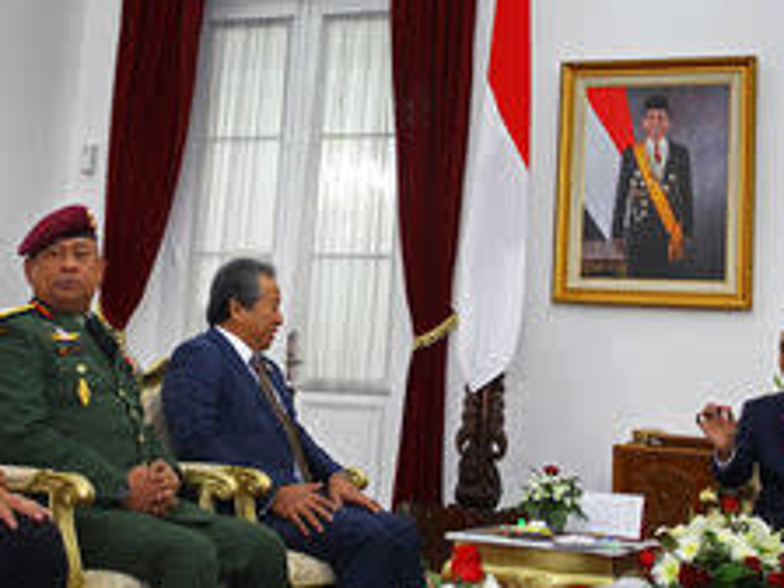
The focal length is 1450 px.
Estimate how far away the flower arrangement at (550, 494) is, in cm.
537.9
